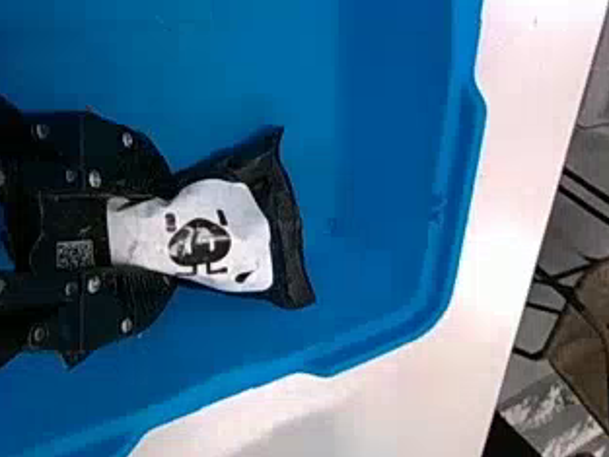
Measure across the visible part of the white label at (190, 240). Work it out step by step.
Actual size: about 4.0 cm
Opposite edges: (190, 183), (190, 281)
Size in pixels = 281 - 183 = 98 px
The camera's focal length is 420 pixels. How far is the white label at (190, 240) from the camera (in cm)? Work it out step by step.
Distance = focal length * actual size / size in pixels = 420 * 4.0 / 98 = 17.1 cm
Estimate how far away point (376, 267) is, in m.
0.231
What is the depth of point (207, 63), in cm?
18.1
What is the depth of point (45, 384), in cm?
17.6
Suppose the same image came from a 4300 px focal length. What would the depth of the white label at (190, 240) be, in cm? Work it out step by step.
Distance = focal length * actual size / size in pixels = 4300 * 4.0 / 98 = 175.5 cm
